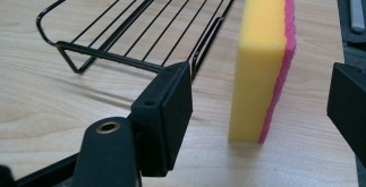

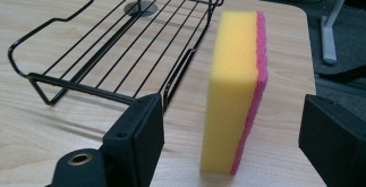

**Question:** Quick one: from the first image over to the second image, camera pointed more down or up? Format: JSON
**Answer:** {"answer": "up"}

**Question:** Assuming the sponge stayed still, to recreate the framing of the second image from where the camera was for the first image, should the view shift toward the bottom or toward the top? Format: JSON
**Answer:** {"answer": "toward the top"}

